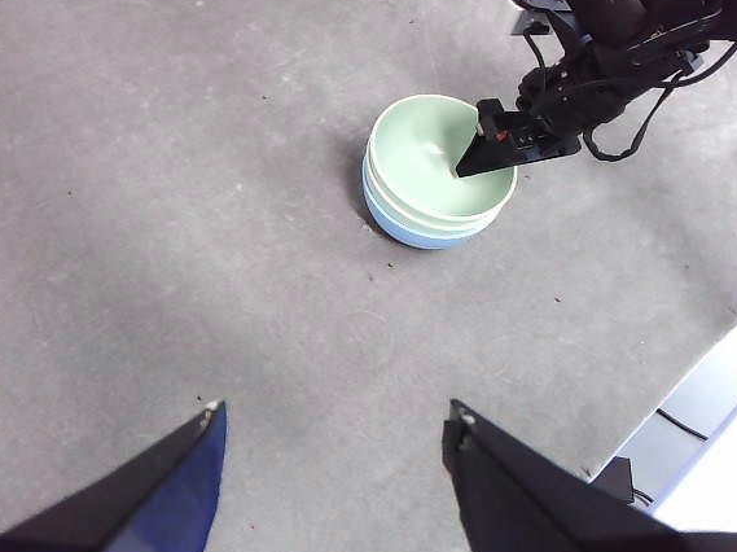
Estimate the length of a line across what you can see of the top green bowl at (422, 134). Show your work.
True size ≈ 13.5 cm
Opposite edges: (399, 101), (476, 218)
Size in the image = sqrt((476 - 399)^2 + (218 - 101)^2) = 140 px
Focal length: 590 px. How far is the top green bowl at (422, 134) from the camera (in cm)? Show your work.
Distance from the camera = focal length * true size / size in the image = 590 * 13.5 / 140 = 56.9 cm
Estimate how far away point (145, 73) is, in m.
0.645
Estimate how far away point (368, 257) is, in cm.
57.2
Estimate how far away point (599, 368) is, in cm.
55.2
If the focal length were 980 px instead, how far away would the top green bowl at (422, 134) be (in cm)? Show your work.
Distance from the camera = focal length * true size / size in the image = 980 * 13.5 / 140 = 94.5 cm
